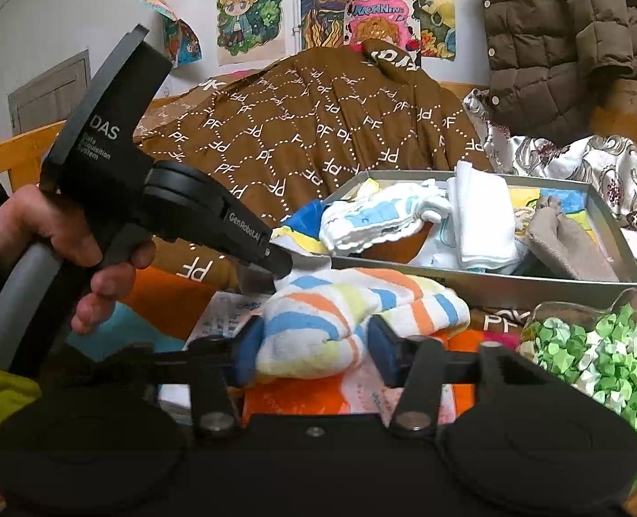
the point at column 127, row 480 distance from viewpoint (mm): 38
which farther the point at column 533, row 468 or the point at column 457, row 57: point at column 457, row 57
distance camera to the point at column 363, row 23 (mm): 961
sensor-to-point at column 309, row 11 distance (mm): 964
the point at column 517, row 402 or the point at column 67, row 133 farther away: point at column 67, row 133
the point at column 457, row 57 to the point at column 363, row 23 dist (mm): 353
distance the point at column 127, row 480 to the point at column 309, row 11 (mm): 1310
